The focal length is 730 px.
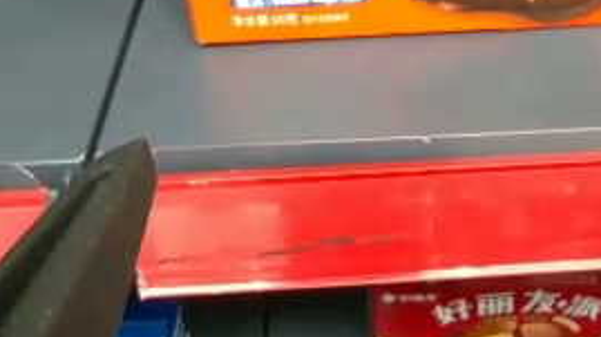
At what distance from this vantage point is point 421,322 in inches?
21.63

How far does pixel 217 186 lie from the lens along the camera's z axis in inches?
8.88

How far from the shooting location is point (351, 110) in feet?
0.788

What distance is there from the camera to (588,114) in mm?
231

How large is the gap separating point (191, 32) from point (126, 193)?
0.182 metres

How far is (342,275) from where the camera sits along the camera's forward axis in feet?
0.774

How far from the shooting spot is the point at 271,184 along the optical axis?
225 millimetres

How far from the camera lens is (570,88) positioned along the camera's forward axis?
24.3 centimetres

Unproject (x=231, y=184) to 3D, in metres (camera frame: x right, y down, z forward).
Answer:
(-0.020, 0.005, 0.225)

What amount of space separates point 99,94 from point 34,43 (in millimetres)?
49

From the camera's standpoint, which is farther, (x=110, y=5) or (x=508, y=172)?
(x=110, y=5)

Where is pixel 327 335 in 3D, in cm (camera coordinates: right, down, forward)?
(2.4, 14.2, 61.5)

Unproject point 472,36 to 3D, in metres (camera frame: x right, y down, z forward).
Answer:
(0.065, -0.049, 0.269)

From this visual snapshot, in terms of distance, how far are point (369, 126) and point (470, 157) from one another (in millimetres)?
34

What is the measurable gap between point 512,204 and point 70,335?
166 mm

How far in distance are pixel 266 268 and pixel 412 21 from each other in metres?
0.105

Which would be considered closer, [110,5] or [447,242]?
[447,242]

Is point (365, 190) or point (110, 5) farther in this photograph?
point (110, 5)

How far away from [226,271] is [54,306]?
148 mm

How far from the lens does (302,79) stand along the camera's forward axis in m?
0.255

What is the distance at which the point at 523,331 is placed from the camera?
54.8cm
